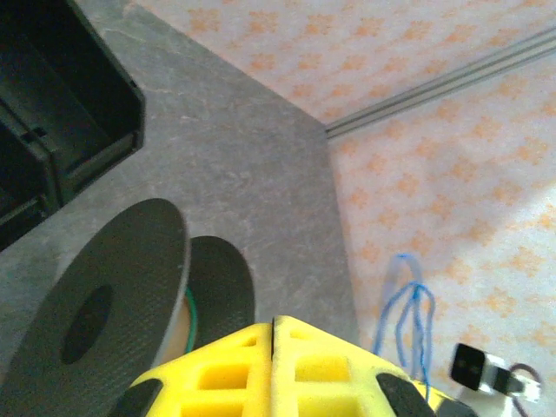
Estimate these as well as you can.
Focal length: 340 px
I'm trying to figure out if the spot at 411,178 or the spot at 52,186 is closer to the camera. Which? The spot at 52,186
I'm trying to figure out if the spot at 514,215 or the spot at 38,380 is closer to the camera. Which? The spot at 38,380
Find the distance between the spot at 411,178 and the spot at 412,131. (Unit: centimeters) 11.5 cm
